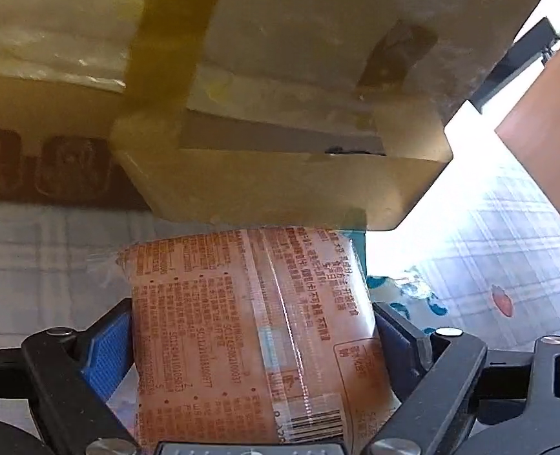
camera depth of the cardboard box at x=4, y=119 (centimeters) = 18.1
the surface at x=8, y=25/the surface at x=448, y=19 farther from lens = surface at x=448, y=19
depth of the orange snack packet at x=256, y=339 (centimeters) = 12.1
